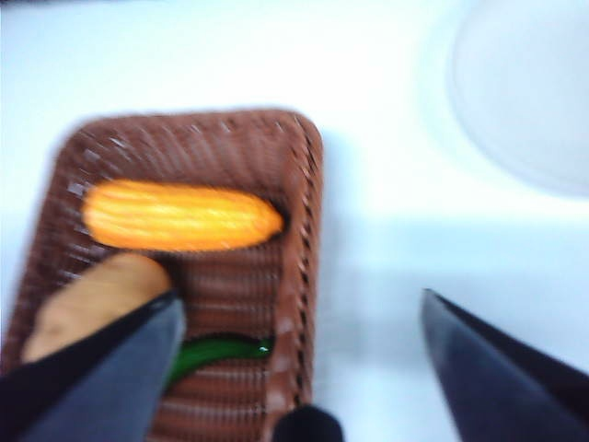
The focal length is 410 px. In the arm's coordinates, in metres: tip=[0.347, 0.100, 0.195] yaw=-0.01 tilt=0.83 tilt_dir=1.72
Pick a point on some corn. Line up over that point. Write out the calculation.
Corn: pixel (179, 216)
Where the gripper would land: (341, 375)
Gap right in the picture ≈ -0.099 m
Gap up in the picture ≈ 0.091 m
Picture right, in the arm's axes = (cos(yaw), sin(yaw)) = (cos(-0.01), sin(-0.01)) = (1.000, -0.010)
Picture up, in the arm's axes = (-sin(yaw), cos(yaw)) = (0.010, 1.000)
Move = gap right × picture right + gap up × picture up = -0.099 × (1.000, -0.010) + 0.091 × (0.010, 1.000) = (-0.098, 0.092) m
Target = tip + move = (0.347, 0.100) + (-0.098, 0.092) = (0.249, 0.192) m
Distance to move = √((-0.098)² + 0.092²) = 0.134 m
Already lined up (within 0.02 m)? 0.134 ≥ 0.02, so no
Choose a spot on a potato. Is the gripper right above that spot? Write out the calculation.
Potato: pixel (97, 298)
Where the gripper would land: (341, 375)
Gap right in the picture ≈ -0.133 m
Gap up in the picture ≈ 0.034 m
Picture right, in the arm's axes = (cos(yaw), sin(yaw)) = (cos(-0.01), sin(-0.01)) = (1.000, -0.010)
Picture up, in the arm's axes = (-sin(yaw), cos(yaw)) = (0.010, 1.000)
Move = gap right × picture right + gap up × picture up = -0.133 × (1.000, -0.010) + 0.034 × (0.010, 1.000) = (-0.133, 0.035) m
Target = tip + move = (0.347, 0.100) + (-0.133, 0.035) = (0.214, 0.135) m
Distance to move = √((-0.133)² + 0.035²) = 0.138 m
Lined up (within 0.02 m)? 0.138 ≥ 0.02, so no
